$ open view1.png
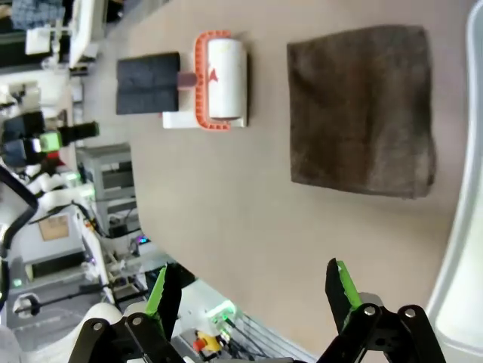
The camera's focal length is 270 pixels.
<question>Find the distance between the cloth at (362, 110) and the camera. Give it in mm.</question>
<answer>244</answer>
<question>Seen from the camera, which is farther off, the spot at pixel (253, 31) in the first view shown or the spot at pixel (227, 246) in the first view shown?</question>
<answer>spot at pixel (227, 246) in the first view shown</answer>
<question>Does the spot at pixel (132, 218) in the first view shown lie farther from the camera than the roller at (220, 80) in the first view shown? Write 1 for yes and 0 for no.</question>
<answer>1</answer>
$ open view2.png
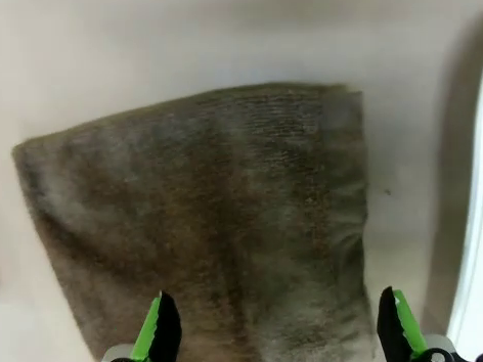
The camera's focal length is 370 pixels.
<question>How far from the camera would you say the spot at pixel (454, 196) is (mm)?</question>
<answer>157</answer>
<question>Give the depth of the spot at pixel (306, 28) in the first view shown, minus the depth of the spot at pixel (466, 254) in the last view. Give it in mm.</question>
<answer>144</answer>
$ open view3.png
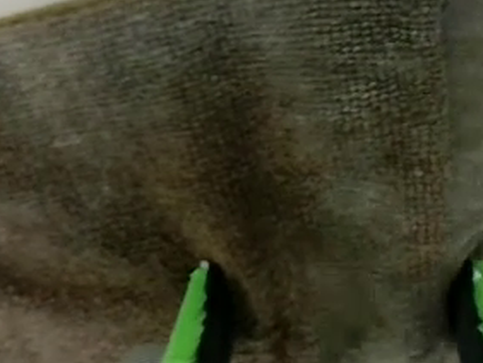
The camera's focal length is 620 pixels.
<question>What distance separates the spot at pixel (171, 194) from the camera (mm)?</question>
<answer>134</answer>
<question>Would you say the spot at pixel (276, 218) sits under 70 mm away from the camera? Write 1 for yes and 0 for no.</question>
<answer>0</answer>
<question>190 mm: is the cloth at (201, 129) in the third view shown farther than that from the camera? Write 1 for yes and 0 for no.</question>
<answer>0</answer>
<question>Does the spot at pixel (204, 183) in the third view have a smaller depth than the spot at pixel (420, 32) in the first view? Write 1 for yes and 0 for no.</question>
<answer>1</answer>
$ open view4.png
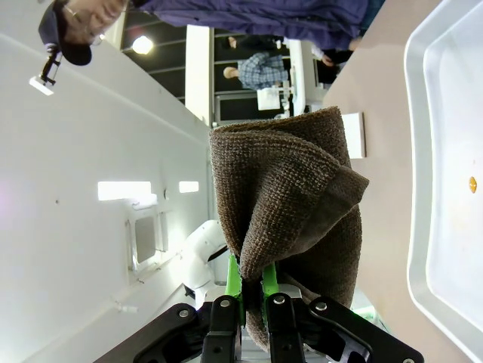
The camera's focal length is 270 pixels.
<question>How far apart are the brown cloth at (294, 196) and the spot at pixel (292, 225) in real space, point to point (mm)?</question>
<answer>12</answer>
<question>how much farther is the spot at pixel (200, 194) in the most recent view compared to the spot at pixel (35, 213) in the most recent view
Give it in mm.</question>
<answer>4014</answer>
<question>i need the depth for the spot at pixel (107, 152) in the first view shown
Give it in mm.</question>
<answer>2051</answer>
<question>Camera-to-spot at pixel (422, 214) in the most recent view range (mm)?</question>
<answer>314</answer>
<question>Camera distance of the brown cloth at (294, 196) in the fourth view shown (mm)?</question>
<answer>111</answer>
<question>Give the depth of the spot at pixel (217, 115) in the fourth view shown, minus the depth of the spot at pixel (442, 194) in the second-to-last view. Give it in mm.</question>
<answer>6096</answer>
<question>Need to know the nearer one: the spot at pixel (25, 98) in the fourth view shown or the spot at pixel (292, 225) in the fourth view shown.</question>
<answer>spot at pixel (292, 225) in the fourth view shown</answer>
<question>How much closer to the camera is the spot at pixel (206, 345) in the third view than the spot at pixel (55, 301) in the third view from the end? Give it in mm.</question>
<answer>86</answer>
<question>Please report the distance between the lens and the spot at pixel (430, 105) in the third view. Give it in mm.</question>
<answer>119</answer>
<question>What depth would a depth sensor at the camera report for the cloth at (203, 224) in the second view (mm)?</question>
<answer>162</answer>
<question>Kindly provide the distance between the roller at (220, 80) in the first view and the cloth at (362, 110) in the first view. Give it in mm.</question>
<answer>178</answer>
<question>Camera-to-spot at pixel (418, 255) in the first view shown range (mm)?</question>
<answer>233</answer>
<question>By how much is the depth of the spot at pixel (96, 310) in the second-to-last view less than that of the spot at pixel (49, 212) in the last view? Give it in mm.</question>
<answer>1497</answer>
